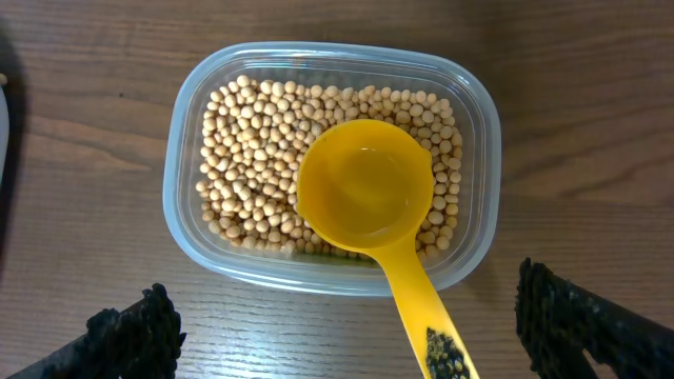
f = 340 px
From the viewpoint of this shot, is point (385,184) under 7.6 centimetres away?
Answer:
No.
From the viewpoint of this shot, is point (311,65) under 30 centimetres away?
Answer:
Yes.
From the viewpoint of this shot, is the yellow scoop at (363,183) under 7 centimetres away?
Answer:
No.
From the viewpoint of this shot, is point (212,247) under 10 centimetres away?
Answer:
No.
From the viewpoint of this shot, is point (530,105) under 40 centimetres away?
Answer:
Yes.
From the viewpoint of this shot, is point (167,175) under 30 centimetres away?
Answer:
Yes.
